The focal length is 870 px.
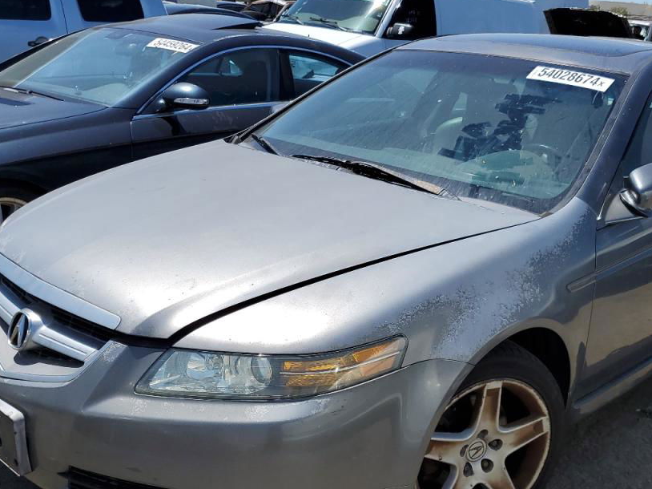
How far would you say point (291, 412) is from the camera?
2255mm

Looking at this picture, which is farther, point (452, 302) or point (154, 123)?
point (154, 123)

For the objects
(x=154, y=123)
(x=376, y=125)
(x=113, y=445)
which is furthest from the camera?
(x=154, y=123)

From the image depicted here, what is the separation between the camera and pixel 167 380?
2335mm

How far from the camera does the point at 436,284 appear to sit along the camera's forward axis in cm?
254

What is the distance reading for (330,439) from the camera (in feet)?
7.45

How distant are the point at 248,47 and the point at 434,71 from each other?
215 cm

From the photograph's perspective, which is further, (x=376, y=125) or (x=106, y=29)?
(x=106, y=29)

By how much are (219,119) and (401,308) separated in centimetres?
329

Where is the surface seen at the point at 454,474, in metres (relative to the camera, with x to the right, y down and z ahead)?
(0.40, 0.71, 2.66)

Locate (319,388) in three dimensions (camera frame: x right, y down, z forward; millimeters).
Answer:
(-16, 378, 2284)

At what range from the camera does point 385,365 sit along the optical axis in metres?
2.35

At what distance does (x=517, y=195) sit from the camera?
3.10 m

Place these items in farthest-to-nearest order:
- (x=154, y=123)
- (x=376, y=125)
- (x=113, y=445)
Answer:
(x=154, y=123), (x=376, y=125), (x=113, y=445)

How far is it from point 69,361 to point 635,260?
2.02m

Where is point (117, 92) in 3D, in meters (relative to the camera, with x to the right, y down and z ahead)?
(-1.21, -0.88, 5.25)

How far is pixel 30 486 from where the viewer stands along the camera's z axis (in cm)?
305

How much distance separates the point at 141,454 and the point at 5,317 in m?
0.72

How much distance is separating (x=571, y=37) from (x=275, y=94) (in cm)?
235

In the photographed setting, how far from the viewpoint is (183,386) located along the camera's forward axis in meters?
2.33

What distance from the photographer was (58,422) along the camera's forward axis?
240cm

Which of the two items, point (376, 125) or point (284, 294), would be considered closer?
point (284, 294)

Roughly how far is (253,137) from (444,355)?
1.86 metres
